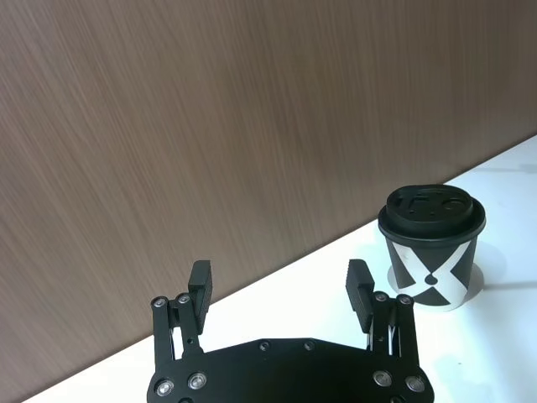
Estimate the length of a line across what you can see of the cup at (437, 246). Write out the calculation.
True size ≈ 8.2 cm
Opposite edges: (382, 232), (473, 256)
Size in pixels = √((473 - 382)² + (256 - 232)²) = 94 px
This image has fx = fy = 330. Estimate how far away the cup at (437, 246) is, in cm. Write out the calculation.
Distance from the camera = focal length × true size / size in pixels = 330 × 8.2 / 94 = 28.8 cm
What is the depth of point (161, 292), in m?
0.394
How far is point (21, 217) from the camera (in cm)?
31.2
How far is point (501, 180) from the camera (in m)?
0.504
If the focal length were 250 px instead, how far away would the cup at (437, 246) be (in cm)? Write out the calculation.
Distance from the camera = focal length × true size / size in pixels = 250 × 8.2 / 94 = 21.8 cm
